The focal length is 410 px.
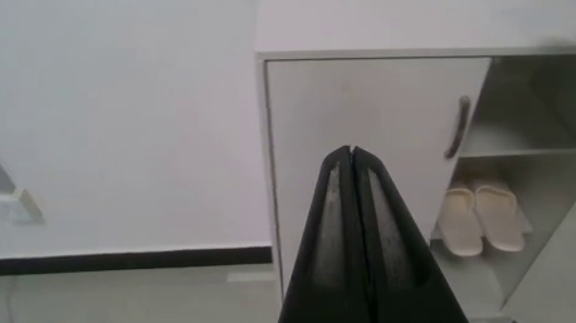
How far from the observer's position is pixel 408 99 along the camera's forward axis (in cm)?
48.4

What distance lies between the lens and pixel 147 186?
986 millimetres

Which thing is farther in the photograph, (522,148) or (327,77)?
(522,148)

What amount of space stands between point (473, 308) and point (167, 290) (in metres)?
0.788

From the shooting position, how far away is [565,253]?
2.336ft

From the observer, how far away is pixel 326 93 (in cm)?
47.1

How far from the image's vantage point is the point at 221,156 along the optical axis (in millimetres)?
930

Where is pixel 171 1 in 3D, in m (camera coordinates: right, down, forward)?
(-0.190, -0.263, 0.709)

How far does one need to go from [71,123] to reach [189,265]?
0.512m

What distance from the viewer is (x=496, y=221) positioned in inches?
31.86

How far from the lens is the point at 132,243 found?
1125 millimetres

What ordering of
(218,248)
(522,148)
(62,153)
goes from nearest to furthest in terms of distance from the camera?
1. (522,148)
2. (62,153)
3. (218,248)

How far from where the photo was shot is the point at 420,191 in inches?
23.42

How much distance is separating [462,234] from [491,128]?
224 millimetres

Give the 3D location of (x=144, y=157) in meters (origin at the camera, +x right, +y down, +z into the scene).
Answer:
(-0.311, -0.007, 0.926)

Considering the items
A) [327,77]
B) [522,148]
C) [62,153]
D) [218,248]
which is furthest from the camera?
[218,248]

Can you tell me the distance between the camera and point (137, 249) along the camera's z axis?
3.743ft

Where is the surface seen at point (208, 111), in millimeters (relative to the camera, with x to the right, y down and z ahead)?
(-158, -100, 849)

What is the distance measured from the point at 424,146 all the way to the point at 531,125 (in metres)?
0.301

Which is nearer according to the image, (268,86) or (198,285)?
(268,86)

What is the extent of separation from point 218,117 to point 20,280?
79.7 cm

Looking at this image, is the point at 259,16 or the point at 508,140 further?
the point at 508,140

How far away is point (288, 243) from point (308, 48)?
12.79 inches
